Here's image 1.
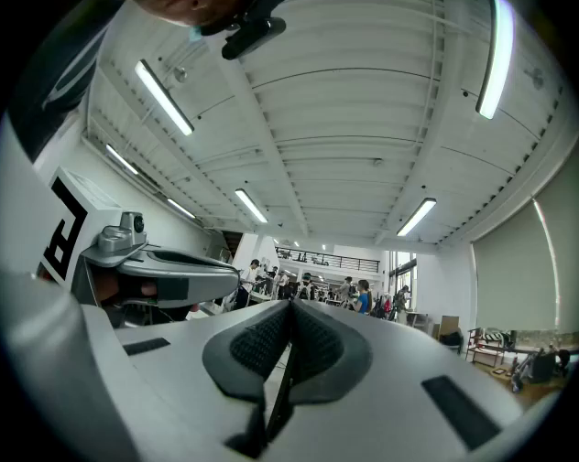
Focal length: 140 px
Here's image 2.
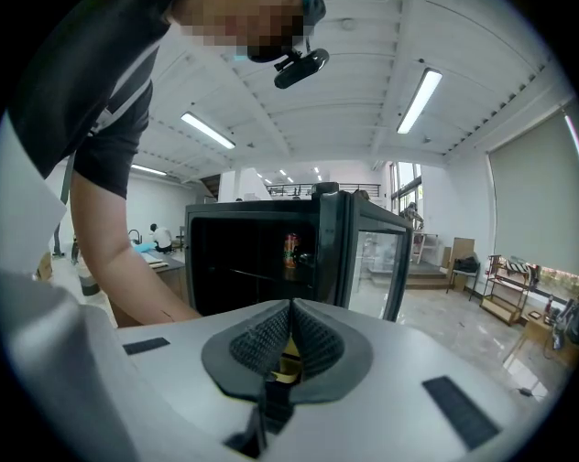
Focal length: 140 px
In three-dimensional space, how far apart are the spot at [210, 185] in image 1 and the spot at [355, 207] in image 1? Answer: Estimated: 12.4 feet.
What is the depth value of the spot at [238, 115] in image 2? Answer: That's 6.8 feet.
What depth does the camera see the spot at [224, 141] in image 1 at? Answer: 6.9 feet, roughly.
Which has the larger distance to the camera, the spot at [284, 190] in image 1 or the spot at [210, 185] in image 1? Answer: The spot at [210, 185] in image 1 sits farther back.
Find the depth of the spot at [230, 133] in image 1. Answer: About 6.3 feet from the camera.
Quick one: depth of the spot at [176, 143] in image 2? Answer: The depth is 8.3 feet.
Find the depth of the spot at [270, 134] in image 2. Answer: 8.8 feet or so.
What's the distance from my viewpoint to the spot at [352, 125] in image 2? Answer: Close to 7.6 feet.
